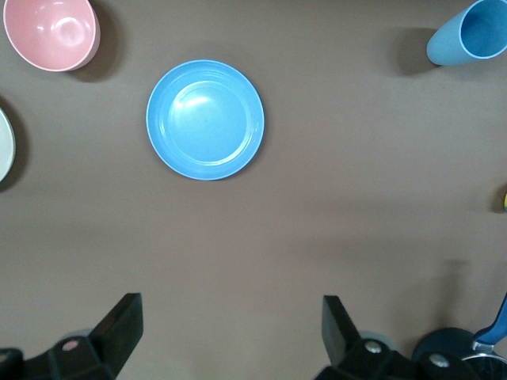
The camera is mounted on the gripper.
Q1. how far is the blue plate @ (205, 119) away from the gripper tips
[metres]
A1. Roughly 0.417 m

